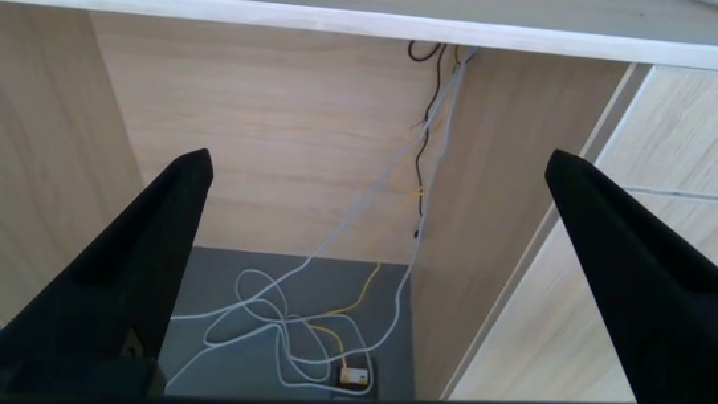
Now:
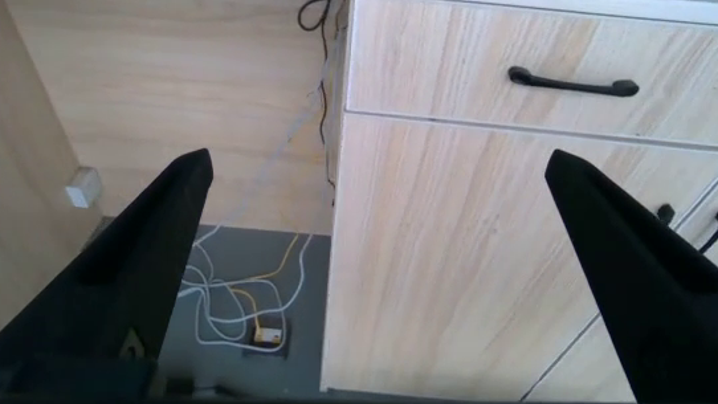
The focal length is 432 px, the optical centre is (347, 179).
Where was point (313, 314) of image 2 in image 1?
[398, 352]
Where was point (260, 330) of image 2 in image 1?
[346, 370]
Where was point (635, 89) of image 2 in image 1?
out of view
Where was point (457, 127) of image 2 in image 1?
[702, 201]
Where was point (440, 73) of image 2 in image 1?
[711, 148]
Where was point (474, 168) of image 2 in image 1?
[700, 241]
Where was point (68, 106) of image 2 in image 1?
[143, 134]
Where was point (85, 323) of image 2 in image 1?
on the gripper
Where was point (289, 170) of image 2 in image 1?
[372, 200]
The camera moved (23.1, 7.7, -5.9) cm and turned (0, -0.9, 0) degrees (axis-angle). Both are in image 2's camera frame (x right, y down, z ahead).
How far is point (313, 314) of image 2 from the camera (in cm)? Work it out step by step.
Same point in image 1: (398, 352)
Lens distortion: small
Corrected for the turn = (398, 352) rotated by (0, 0.9, 0) degrees = (405, 352)
Parallax in x = 405 - 313 = 92 px
Pixels from centre = 405 - 347 = 58 px
Depth = (focal length × move right - pixels from centre × move ahead) / parallax = (432 × 23.1 - 58 × (-5.9)) / 92 = (9979.2 - (-342.2)) / 92 = 10321.4 / 92 = 112.2 cm
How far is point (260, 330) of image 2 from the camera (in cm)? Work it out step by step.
Same point in image 1: (346, 370)
Lens distortion: small
Corrected for the turn = (346, 370) rotated by (0, 0.9, 0) degrees = (353, 370)
Parallax in x = 353 - 260 = 93 px
Pixels from centre = 353 - 347 = 6 px
Depth = (focal length × move right - pixels from centre × move ahead) / parallax = (432 × 23.1 - 6 × (-5.9)) / 93 = (9979.2 - (-35.4)) / 93 = 10014.6 / 93 = 107.7 cm
